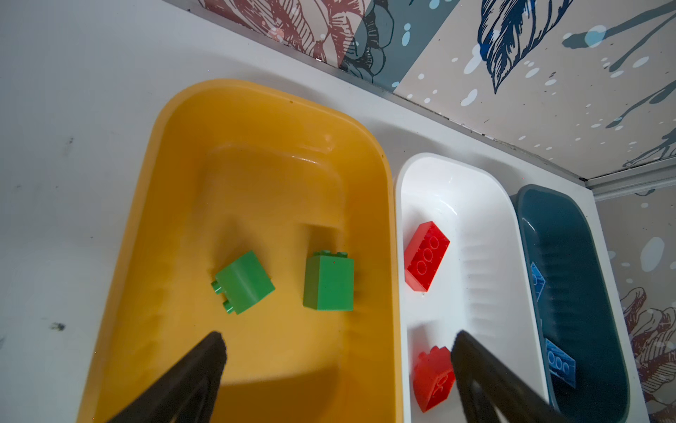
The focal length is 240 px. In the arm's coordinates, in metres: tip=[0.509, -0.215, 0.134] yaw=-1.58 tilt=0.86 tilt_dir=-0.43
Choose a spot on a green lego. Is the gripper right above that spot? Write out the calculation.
Green lego: at (243, 281)
Where the gripper would land: (273, 314)
Error right in the picture ≈ -0.028 m
Error up in the picture ≈ 0.024 m
Picture right, in the arm's axes = (cos(yaw), sin(yaw)) = (cos(-1.58), sin(-1.58)) = (-0.009, -1.000)
Picture up, in the arm's axes = (-sin(yaw), cos(yaw)) = (1.000, -0.009)
Move = error right × picture right + error up × picture up = -0.028 × (-0.009, -1.000) + 0.024 × (1.000, -0.009) = (0.024, 0.028) m
Target = tip + move = (0.509, -0.215) + (0.024, 0.028) = (0.533, -0.187) m
Length of the move = √(0.024² + 0.028²) = 0.037 m
Lined up (within 0.02 m)? 0.037 ≥ 0.02, so no
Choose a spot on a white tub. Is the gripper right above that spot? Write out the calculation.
White tub: at (477, 297)
Where the gripper would land: (273, 314)
Error right in the picture ≈ 0.231 m
Error up in the picture ≈ 0.007 m
Picture right, in the arm's axes = (cos(yaw), sin(yaw)) = (cos(-1.58), sin(-1.58)) = (-0.009, -1.000)
Picture up, in the arm's axes = (-sin(yaw), cos(yaw)) = (1.000, -0.009)
Move = error right × picture right + error up × picture up = 0.231 × (-0.009, -1.000) + 0.007 × (1.000, -0.009) = (0.005, -0.231) m
Target = tip + move = (0.509, -0.215) + (0.005, -0.231) = (0.514, -0.446) m
Length of the move = √(0.005² + (-0.231)²) = 0.231 m
Lined up (within 0.02 m)? 0.231 ≥ 0.02, so no
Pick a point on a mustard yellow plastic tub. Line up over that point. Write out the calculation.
Mustard yellow plastic tub: at (266, 175)
Where the gripper would land: (273, 314)
Error right in the picture ≈ -0.015 m
Error up in the picture ≈ 0.111 m
Picture right, in the arm's axes = (cos(yaw), sin(yaw)) = (cos(-1.58), sin(-1.58)) = (-0.009, -1.000)
Picture up, in the arm's axes = (-sin(yaw), cos(yaw)) = (1.000, -0.009)
Move = error right × picture right + error up × picture up = -0.015 × (-0.009, -1.000) + 0.111 × (1.000, -0.009) = (0.111, 0.014) m
Target = tip + move = (0.509, -0.215) + (0.111, 0.014) = (0.620, -0.201) m
Length of the move = √(0.111² + 0.014²) = 0.112 m
Lined up already (within 0.02 m)? 0.112 ≥ 0.02, so no
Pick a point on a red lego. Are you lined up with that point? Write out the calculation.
Red lego: at (426, 250)
Where the gripper would land: (273, 314)
Error right in the picture ≈ 0.150 m
Error up in the picture ≈ 0.053 m
Picture right, in the arm's axes = (cos(yaw), sin(yaw)) = (cos(-1.58), sin(-1.58)) = (-0.009, -1.000)
Picture up, in the arm's axes = (-sin(yaw), cos(yaw)) = (1.000, -0.009)
Move = error right × picture right + error up × picture up = 0.150 × (-0.009, -1.000) + 0.053 × (1.000, -0.009) = (0.052, -0.150) m
Target = tip + move = (0.509, -0.215) + (0.052, -0.150) = (0.561, -0.365) m
Length of the move = √(0.052² + (-0.150)²) = 0.159 m
Lined up (within 0.02 m)? 0.159 ≥ 0.02, so no
